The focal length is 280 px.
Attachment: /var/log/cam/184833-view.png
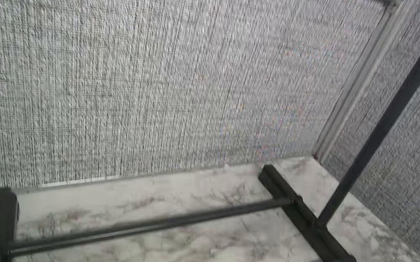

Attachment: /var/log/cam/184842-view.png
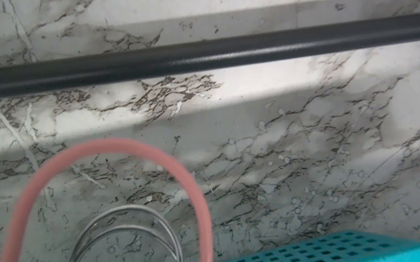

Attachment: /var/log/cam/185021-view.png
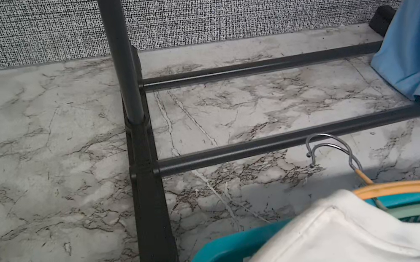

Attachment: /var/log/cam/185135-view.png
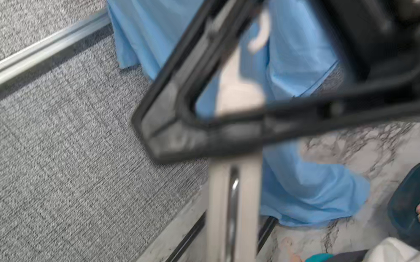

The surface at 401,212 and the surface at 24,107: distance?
approx. 679mm
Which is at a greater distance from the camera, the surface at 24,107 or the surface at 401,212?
the surface at 24,107
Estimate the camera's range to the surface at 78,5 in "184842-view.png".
approx. 200mm
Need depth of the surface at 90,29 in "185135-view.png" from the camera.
approx. 565mm
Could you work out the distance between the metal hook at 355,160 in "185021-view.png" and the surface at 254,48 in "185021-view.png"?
approx. 277mm
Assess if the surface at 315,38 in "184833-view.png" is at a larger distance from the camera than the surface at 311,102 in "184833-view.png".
no
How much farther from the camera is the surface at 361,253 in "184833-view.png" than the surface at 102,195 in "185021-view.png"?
255mm
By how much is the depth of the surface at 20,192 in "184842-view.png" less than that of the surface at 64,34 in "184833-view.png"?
240mm
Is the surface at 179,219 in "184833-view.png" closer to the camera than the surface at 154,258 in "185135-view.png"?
yes
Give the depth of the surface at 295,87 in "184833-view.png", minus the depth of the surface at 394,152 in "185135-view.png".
161mm
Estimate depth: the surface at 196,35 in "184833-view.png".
approx. 546mm
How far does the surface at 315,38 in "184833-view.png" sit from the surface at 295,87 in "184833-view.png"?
approx. 119mm
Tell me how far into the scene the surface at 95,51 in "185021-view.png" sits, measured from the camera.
approx. 542mm
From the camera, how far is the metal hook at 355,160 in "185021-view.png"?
approx. 393mm
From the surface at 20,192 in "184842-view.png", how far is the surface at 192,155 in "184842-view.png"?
approx. 128mm
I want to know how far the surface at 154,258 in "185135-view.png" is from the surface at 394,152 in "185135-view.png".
approx. 552mm
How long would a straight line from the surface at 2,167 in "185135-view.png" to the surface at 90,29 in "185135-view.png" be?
approx. 300mm
